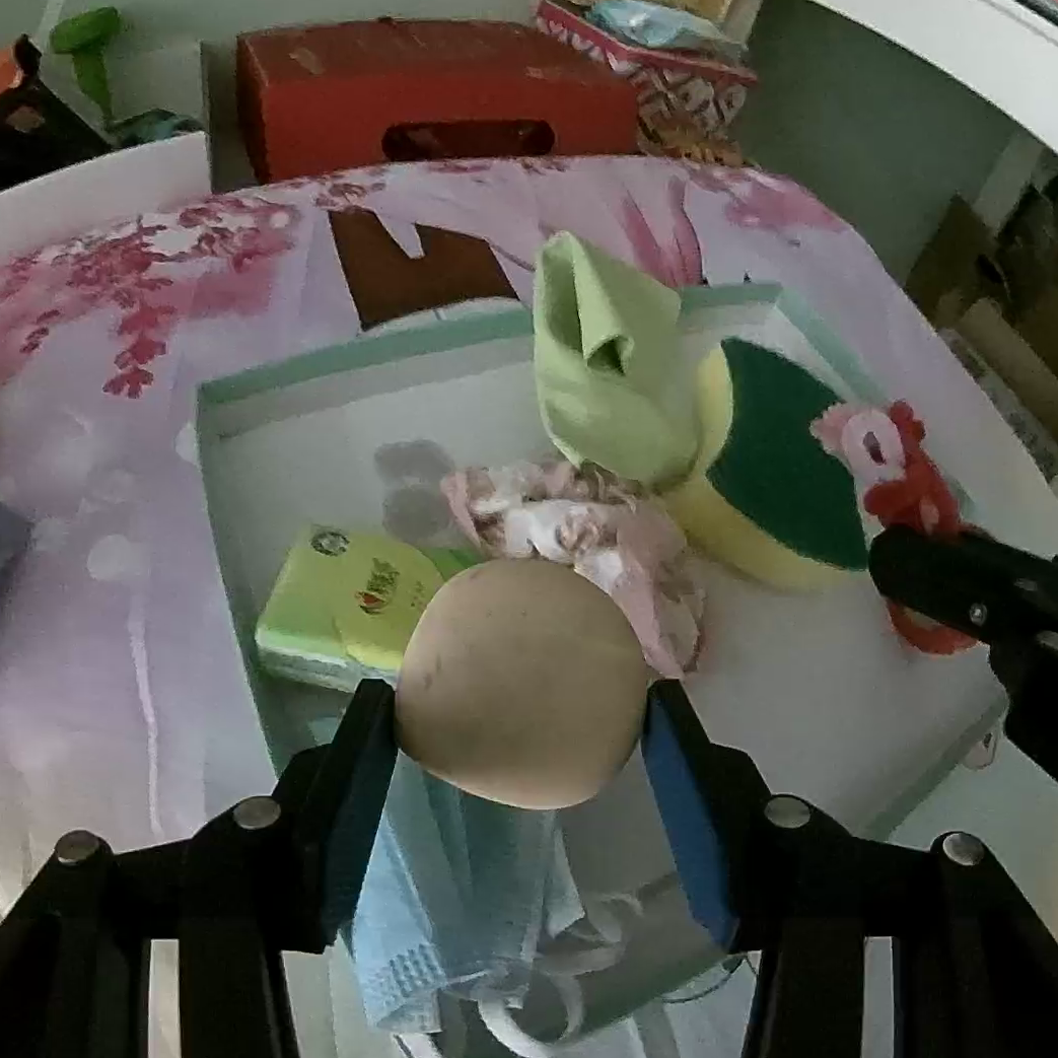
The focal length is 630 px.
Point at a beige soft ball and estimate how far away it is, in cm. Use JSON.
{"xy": [524, 674], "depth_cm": 11.0}
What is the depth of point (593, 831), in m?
0.17
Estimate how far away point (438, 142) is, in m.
0.42
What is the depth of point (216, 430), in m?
0.22
